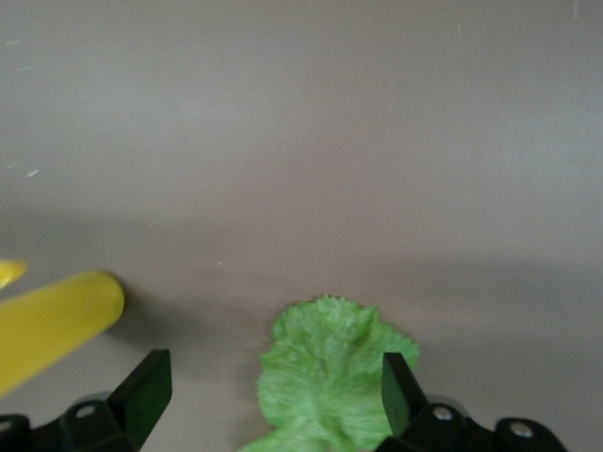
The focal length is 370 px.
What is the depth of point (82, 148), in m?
0.272
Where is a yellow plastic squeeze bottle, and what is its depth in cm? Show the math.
Position in the image: (49, 320)
Opposite edges: (28, 292), (68, 354)
Size in the image = sqrt((68 - 28)**2 + (354 - 292)**2) = 74 px
True size ~ 4.6 cm
Depth = focal length * true size / size in the image = 370 * 4.6 / 74 = 23.0 cm
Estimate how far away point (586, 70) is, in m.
0.238
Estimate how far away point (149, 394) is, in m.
0.129
